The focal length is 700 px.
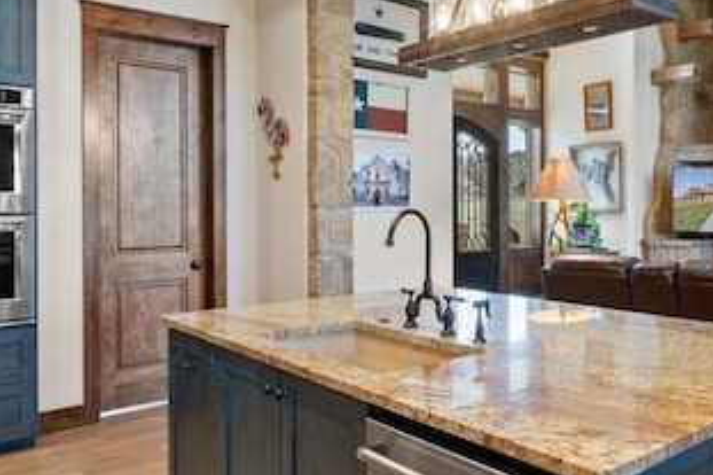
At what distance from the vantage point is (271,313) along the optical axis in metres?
2.81

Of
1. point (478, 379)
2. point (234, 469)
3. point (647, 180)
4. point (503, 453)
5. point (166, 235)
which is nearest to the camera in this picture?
point (503, 453)

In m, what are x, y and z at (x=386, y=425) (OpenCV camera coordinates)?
(0.07, 0.41, 1.58)

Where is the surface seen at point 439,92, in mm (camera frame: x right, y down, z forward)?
(668, -1138, 5452)

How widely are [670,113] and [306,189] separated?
4930mm

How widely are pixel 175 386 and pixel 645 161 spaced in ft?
20.1

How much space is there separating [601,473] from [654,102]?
7.22 metres

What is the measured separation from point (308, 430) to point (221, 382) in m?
0.54

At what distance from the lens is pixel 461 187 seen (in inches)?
290

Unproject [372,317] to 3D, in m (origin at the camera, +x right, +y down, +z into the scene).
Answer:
(0.07, 0.29, 2.60)

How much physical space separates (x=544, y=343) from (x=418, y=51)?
1.15 meters

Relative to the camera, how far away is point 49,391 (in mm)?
4440

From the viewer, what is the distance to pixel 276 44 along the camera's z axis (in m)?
4.89

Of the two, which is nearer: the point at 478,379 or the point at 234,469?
the point at 478,379

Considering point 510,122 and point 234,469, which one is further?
point 510,122

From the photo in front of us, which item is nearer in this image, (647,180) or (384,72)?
(384,72)

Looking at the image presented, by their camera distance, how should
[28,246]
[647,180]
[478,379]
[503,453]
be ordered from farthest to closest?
1. [647,180]
2. [28,246]
3. [478,379]
4. [503,453]

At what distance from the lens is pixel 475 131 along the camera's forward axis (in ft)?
24.5

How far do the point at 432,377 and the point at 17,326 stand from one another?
303 centimetres

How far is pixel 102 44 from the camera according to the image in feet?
15.2

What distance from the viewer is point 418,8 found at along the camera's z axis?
213 inches

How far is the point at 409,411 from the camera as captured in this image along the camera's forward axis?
1.47 m

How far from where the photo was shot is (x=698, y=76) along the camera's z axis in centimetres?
728
